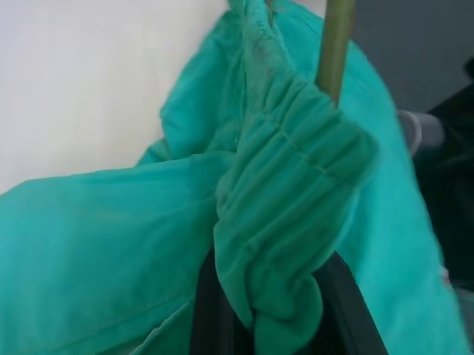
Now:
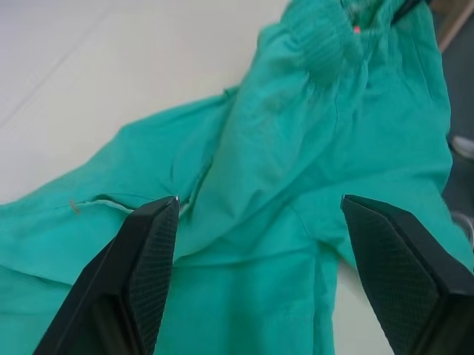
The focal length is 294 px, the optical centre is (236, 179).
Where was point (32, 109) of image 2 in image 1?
out of view
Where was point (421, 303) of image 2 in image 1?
on the gripper
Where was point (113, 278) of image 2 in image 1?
on the gripper
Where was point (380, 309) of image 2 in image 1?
on the gripper
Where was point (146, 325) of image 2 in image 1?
on the gripper
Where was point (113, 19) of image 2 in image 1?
out of view
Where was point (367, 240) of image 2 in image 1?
on the gripper
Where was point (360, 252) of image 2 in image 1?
on the gripper
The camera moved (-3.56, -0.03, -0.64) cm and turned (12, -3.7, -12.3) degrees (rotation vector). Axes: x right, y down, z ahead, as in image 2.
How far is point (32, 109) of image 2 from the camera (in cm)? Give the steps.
Same point in image 1: out of view, so can't triangulate
Depth ≈ 25.4 cm
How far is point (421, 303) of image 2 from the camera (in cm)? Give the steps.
Same point in image 1: it moves with the camera, so can't triangulate
Depth ≈ 6.3 cm
